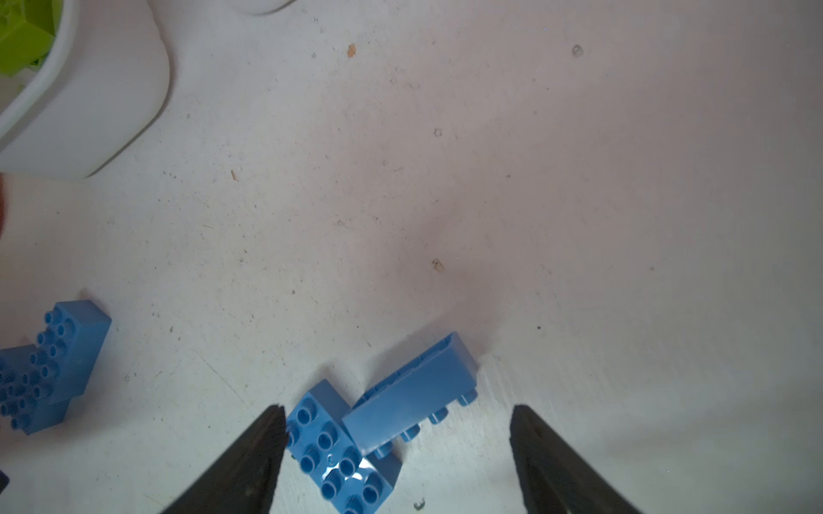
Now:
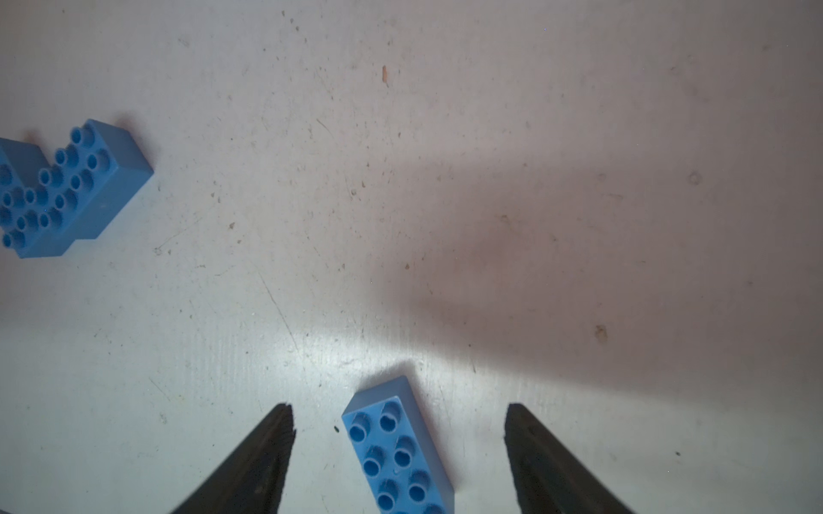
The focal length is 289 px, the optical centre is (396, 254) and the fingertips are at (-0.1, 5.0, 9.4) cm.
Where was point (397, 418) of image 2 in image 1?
[310, 410]
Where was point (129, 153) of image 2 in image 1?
[90, 313]
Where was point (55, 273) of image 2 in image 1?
[59, 439]
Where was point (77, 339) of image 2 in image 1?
[85, 490]
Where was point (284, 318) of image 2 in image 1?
[226, 381]
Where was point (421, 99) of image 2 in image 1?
[260, 177]
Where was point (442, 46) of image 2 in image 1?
[260, 140]
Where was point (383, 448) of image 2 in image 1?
[314, 443]
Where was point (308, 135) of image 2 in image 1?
[201, 238]
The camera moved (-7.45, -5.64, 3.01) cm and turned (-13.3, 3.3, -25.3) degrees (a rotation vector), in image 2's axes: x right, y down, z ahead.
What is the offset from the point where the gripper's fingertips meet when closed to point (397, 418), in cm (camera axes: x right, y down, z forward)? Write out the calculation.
Match in image 1: (310, 410)
Lens distortion: small
Without the rotation = (310, 410) rotated by (13.3, -3.3, 25.3) degrees = (257, 286)
Disparity in x = 257 - 397 = -140 px
Pixels from centre = 257 - 396 = -139 px
Depth = (focal length × move right - pixels from centre × move ahead) / disparity = (289 × (-7.45) - (-139) × 3.01) / (-140) = (-2153.05 - (-418.39)) / (-140) = -1734.66 / (-140) = 12.4 cm
Right of the camera ≈ 0.0 cm
Down from the camera ≈ 6.6 cm
From the fingertips = (right, down, depth) - fingertips = (0.0, 6.6, 12.4) - (-0.1, 5.0, 9.4) = (0.1, 1.6, 3.0) cm
Would the fingertips close on that exact spot? no
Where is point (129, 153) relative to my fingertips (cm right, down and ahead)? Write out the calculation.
Match in image 1: (90, 313)
Lens distortion: small
Without the rotation = (90, 313) rotated by (13.3, -3.3, 25.3) degrees = (60, 95)
Disparity in x = 60 - 129 = -69 px
Pixels from centre = 60 - 396 = -336 px
Depth = (focal length × move right - pixels from centre × move ahead) / disparity = (289 × (-7.45) - (-336) × 3.01) / (-69) = (-2153.05 - (-1011.36)) / (-69) = -1141.69 / (-69) = 16.5 cm
Right of the camera ≈ -15.2 cm
Down from the camera ≈ -5.4 cm
From the fingertips = (right, down, depth) - fingertips = (-15.2, -5.4, 16.5) - (-0.1, 5.0, 9.4) = (-15.1, -10.4, 7.1) cm
Would the fingertips close on that exact spot? no
